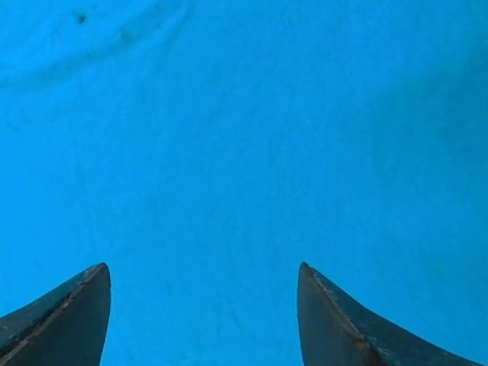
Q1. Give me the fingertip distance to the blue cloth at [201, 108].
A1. Something like 17.7 cm.

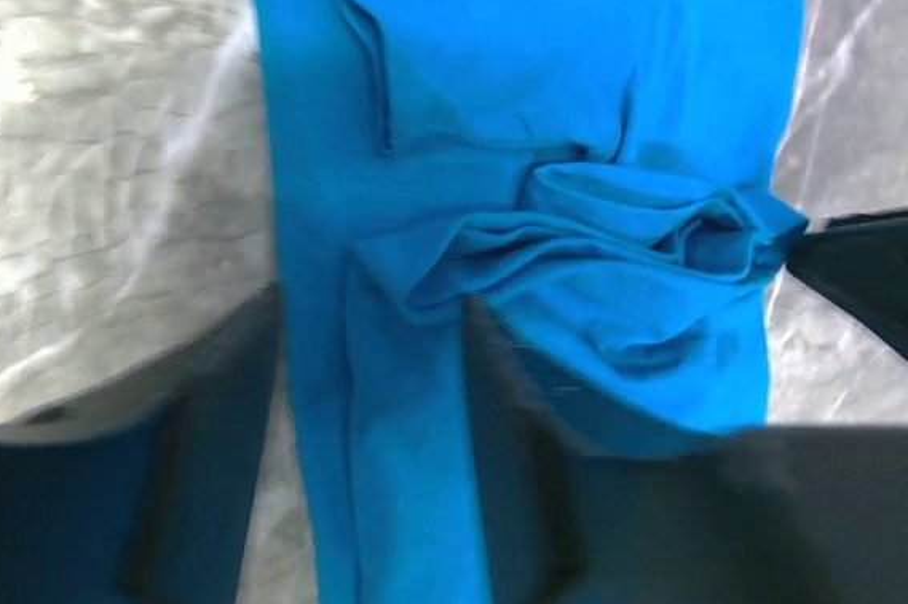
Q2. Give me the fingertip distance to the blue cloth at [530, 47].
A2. Something like 9.7 cm.

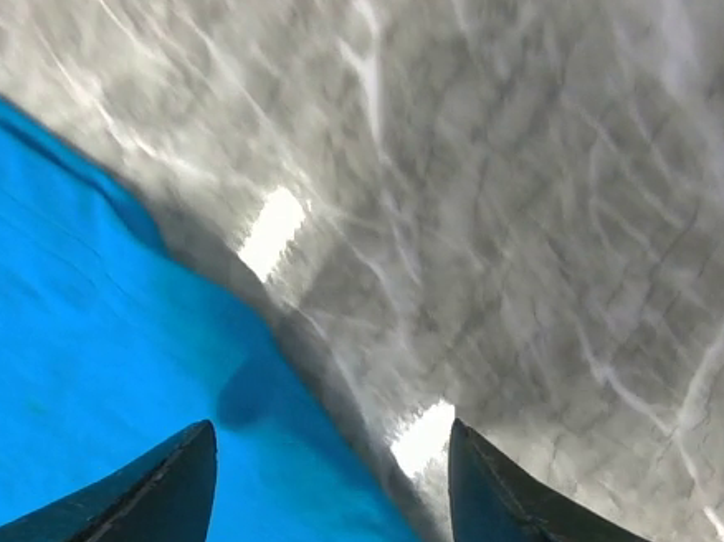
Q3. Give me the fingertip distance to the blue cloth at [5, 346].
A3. Something like 9.4 cm.

